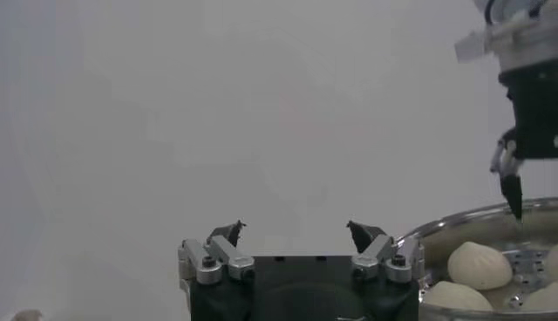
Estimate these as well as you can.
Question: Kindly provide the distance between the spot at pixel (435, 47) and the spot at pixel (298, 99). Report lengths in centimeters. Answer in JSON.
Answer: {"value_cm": 34.2}

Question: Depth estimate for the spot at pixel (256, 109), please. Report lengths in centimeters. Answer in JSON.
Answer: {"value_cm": 62.2}

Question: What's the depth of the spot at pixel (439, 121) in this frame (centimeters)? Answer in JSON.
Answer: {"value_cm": 65.5}

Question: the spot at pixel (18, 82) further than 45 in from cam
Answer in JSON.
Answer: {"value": false}

